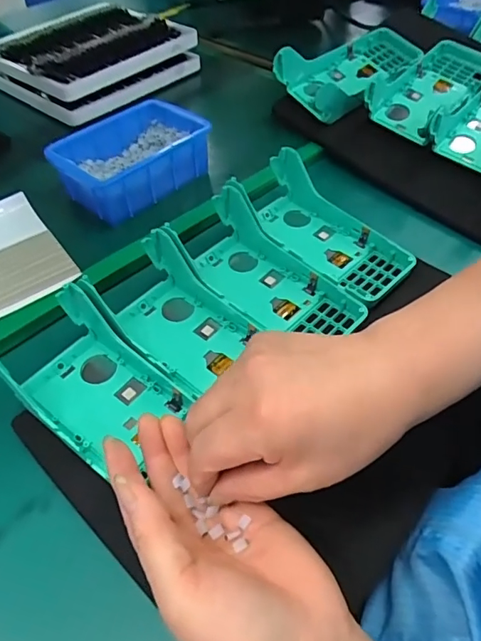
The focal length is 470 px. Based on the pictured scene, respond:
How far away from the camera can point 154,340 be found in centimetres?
37.5

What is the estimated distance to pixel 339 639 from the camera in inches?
7.86

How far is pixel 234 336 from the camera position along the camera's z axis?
378 mm

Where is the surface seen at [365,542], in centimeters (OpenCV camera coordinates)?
(8.4, 15.0, 32.0)

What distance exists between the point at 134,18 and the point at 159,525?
29.25 inches

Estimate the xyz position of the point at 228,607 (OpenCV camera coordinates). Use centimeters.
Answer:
(-0.5, 11.7, 19.2)

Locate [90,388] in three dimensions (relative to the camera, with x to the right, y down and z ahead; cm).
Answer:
(-11.1, 5.1, 35.0)

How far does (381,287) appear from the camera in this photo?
411 millimetres

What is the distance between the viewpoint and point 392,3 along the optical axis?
2.790 ft

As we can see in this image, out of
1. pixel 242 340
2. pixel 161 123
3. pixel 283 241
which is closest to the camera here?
pixel 242 340

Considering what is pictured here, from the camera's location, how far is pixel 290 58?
54.2 centimetres

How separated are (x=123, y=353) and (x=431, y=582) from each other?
263 millimetres

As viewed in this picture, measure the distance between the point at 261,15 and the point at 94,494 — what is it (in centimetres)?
84.0

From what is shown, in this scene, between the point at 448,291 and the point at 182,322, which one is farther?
the point at 182,322

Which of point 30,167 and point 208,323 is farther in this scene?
point 30,167

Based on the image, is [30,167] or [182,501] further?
[30,167]

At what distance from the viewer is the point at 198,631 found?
189 millimetres

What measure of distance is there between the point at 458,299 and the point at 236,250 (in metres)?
0.235

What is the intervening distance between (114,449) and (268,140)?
44.7 centimetres

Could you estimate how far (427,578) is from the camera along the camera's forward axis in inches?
11.72

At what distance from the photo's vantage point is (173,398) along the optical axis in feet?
1.125

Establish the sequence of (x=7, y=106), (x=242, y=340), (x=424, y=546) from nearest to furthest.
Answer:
1. (x=424, y=546)
2. (x=242, y=340)
3. (x=7, y=106)

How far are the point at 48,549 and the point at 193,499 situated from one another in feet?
0.393
